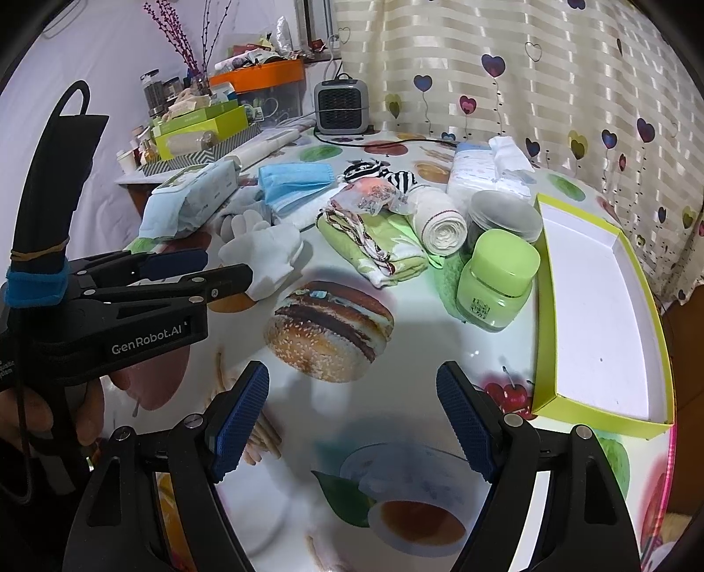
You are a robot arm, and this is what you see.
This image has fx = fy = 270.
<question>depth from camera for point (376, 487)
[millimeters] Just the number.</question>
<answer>125</answer>
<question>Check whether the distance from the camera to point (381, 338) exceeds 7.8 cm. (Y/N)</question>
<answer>Y</answer>
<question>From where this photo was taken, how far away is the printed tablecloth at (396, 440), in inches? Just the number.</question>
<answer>5.7</answer>
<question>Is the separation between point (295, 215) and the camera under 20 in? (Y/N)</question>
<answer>Y</answer>
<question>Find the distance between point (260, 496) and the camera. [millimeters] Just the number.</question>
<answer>122</answer>
